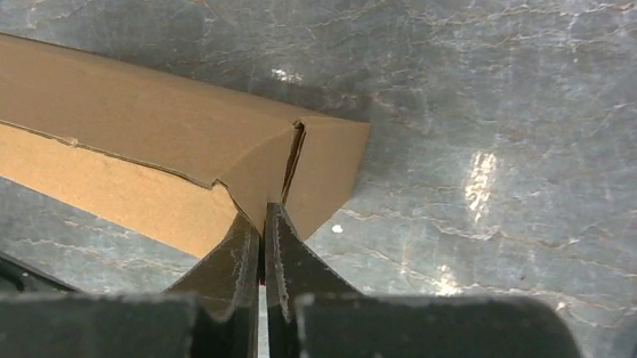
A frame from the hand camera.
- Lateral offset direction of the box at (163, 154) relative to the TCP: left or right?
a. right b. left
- b
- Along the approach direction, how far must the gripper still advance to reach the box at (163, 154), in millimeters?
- 13 mm
